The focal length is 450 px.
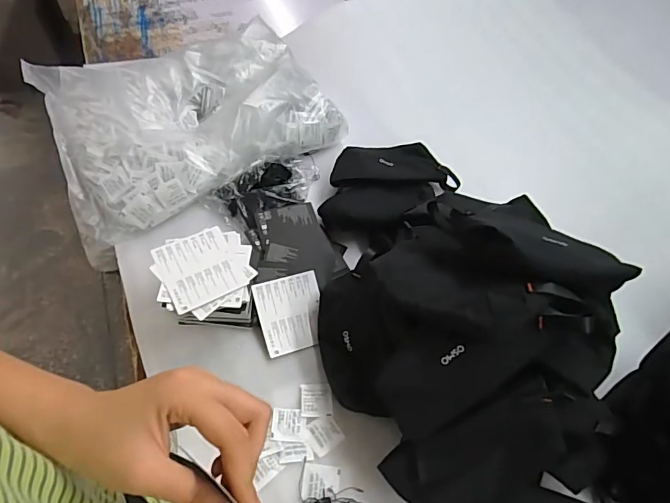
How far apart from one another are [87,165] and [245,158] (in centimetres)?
23.7

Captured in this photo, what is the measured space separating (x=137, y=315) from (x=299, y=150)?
14.57 inches

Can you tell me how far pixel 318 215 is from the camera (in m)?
0.719

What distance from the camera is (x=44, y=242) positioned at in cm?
153.5

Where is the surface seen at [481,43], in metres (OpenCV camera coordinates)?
(0.345, -0.491, 1.069)

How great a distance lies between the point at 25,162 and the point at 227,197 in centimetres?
147.1

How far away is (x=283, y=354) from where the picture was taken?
597 mm

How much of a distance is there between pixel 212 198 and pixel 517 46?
0.832 meters

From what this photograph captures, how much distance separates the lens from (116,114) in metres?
0.704

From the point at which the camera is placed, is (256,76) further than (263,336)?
Yes

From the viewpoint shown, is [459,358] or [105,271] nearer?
[459,358]

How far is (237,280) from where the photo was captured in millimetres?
555

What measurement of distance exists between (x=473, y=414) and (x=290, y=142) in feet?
1.654

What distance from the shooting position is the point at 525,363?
0.447 meters

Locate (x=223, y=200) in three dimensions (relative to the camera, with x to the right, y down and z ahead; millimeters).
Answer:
(-173, -80, 705)

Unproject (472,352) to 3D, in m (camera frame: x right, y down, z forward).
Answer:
(0.135, 0.100, 0.447)

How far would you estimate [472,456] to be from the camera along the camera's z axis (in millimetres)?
462

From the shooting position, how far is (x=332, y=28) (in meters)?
1.005

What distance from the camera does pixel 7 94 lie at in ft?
6.129

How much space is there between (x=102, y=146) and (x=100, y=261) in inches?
34.50

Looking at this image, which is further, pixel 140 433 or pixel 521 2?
pixel 521 2

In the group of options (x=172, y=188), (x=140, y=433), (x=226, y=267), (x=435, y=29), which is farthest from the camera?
(x=435, y=29)

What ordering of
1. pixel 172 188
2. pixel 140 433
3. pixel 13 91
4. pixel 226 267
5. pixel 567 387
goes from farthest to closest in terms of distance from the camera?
pixel 13 91 → pixel 172 188 → pixel 226 267 → pixel 567 387 → pixel 140 433
